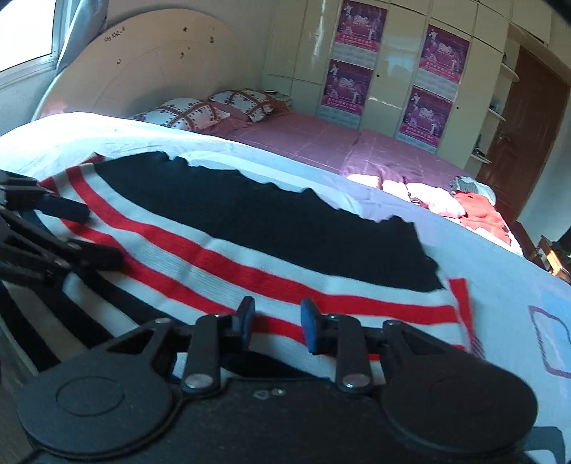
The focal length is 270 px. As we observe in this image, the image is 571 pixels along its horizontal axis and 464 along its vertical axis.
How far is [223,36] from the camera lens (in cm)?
131.4

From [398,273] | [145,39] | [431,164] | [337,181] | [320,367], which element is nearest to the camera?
[320,367]

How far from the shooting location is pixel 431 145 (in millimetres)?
1990

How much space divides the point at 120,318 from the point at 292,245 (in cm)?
13.6

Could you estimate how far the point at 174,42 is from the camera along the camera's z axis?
1.004 meters

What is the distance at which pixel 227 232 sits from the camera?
20.7 cm

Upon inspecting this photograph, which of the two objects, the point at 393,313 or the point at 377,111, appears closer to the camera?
the point at 393,313

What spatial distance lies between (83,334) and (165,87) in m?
1.426

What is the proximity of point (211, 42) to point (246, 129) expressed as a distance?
0.687 m

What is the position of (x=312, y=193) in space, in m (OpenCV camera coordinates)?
(0.036, -0.056, 0.287)

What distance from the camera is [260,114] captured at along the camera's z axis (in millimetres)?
1472

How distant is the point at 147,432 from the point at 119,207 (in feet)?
0.745

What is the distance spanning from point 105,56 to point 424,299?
128.7 cm

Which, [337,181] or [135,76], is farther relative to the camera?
[135,76]

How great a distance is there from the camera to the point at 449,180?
122.3 cm

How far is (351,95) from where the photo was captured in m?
2.001

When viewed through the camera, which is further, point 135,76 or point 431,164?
point 431,164

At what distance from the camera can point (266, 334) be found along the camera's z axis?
145 mm

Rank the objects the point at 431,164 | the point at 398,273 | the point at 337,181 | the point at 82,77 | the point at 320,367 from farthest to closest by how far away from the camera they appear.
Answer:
the point at 431,164 → the point at 82,77 → the point at 337,181 → the point at 398,273 → the point at 320,367

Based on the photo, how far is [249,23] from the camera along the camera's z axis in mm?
1489

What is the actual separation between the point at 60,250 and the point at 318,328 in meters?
0.143

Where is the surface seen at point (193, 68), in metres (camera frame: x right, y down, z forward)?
(-0.506, -1.032, 1.251)

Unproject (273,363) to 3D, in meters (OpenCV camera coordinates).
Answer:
(-0.003, 0.065, 0.133)
